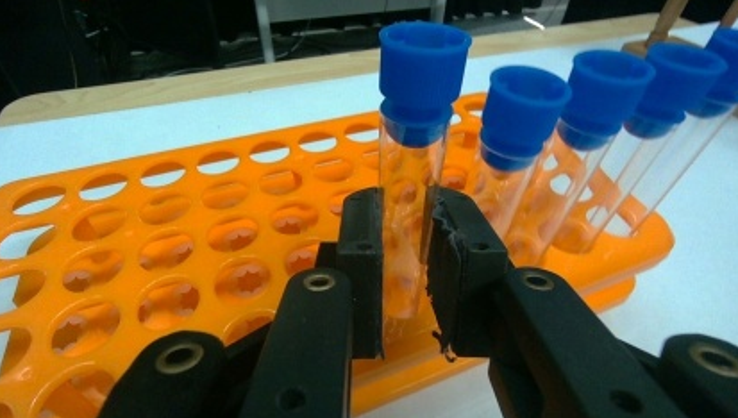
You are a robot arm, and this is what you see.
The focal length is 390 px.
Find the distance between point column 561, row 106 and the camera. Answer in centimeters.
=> 7.6 cm
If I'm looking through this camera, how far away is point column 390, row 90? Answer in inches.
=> 2.6 in
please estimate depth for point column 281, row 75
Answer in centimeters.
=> 38.0 cm
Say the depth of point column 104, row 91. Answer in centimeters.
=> 34.9 cm
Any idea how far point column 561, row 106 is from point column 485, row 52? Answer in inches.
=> 15.9 in
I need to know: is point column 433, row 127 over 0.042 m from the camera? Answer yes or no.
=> Yes
